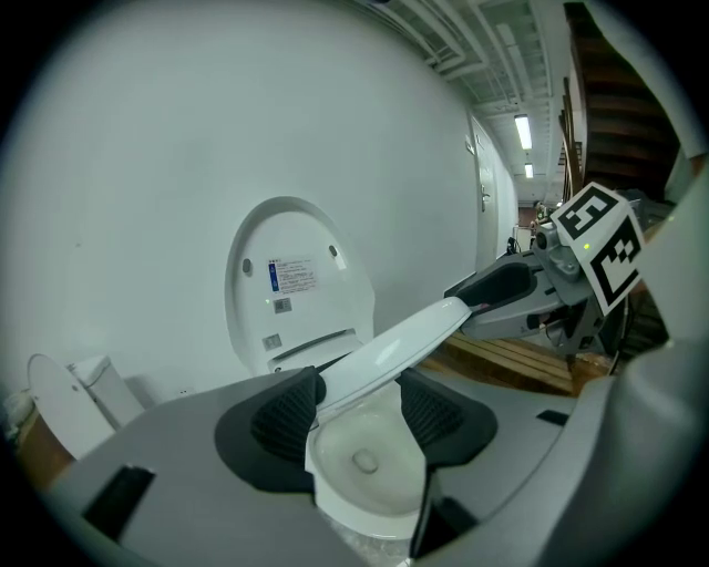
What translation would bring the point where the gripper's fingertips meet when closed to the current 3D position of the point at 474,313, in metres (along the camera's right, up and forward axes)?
(0.110, 0.024, 0.037)

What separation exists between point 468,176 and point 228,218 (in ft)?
6.300

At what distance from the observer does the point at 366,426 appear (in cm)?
47.6

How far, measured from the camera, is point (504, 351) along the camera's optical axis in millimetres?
767

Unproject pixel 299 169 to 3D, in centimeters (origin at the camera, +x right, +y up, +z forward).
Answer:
(-20.2, 40.2, 50.2)

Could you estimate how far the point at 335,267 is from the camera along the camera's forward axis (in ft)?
1.791

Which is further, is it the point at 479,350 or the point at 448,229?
the point at 448,229

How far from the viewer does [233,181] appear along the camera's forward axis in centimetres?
39.2

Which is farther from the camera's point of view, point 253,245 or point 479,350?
point 479,350

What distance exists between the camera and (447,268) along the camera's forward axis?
122.2 centimetres

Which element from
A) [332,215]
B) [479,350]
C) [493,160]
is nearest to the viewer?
[332,215]

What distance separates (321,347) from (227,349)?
32.4cm

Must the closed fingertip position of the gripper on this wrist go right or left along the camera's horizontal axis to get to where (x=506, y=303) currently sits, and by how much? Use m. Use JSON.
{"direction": "right", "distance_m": 0.132}

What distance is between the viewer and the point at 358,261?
0.537 metres

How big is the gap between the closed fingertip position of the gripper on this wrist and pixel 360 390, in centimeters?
2.5

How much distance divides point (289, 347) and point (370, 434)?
416 mm

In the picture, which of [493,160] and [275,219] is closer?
[275,219]

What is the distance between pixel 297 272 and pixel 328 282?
4.10 inches

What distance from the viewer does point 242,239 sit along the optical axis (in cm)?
39.0

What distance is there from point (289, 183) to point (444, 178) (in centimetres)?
112.1

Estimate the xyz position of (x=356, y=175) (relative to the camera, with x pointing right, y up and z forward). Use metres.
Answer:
(-0.005, 0.460, 0.631)

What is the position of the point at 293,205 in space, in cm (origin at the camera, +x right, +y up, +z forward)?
(-19.9, 24.7, 47.2)

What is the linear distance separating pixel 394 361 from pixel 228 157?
2.179 feet

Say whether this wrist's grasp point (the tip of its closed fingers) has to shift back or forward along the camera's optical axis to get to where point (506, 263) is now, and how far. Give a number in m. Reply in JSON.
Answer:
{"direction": "forward", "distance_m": 0.054}

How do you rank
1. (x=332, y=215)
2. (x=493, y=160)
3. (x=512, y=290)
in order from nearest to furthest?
1. (x=512, y=290)
2. (x=332, y=215)
3. (x=493, y=160)

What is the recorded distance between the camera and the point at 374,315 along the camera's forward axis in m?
0.835

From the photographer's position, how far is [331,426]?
0.460 m
